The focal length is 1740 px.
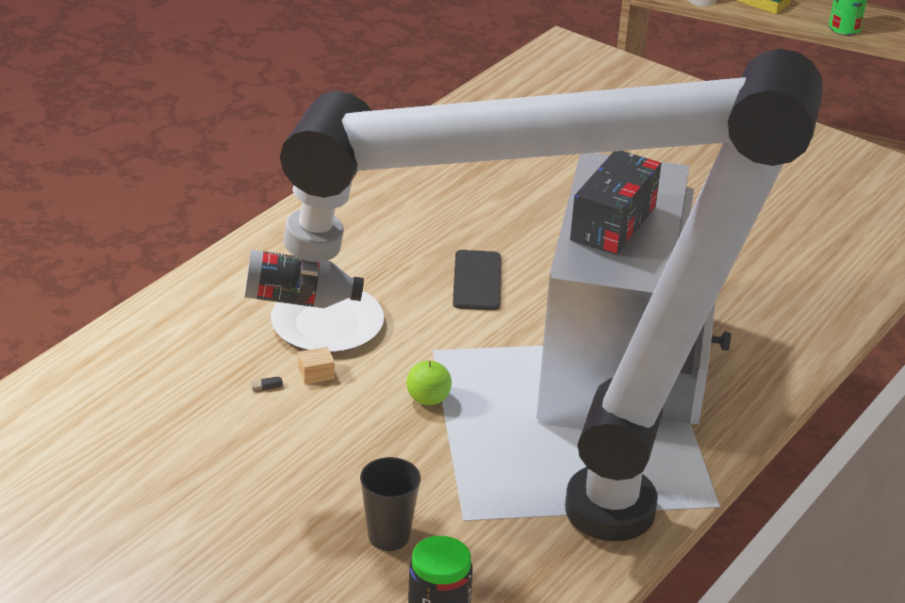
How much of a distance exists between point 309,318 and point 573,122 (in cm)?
76.1

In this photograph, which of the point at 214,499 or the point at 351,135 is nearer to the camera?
the point at 351,135

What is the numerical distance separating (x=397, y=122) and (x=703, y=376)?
60.1 cm

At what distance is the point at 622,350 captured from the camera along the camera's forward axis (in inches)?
89.24

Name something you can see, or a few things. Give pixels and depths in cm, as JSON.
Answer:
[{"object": "jar", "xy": [440, 572], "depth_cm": 196.0}, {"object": "block", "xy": [316, 365], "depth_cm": 239.9}]

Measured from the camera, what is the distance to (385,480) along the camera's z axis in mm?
2162

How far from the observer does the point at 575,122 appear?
188.2 cm

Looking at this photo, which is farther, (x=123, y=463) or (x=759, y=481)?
(x=759, y=481)

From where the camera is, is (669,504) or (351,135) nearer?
(351,135)

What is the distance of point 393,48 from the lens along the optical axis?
476.6cm

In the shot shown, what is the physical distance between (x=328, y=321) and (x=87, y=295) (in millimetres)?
1421

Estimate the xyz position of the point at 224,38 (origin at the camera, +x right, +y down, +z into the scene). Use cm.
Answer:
(-62.6, -72.5, 477.4)

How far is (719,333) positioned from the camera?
2.547m

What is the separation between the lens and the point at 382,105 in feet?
14.818

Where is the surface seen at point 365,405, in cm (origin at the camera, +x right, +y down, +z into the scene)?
(-12.0, 14.3, 238.1)

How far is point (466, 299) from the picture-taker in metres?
2.575

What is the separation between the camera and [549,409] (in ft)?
7.702

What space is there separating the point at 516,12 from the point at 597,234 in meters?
2.804
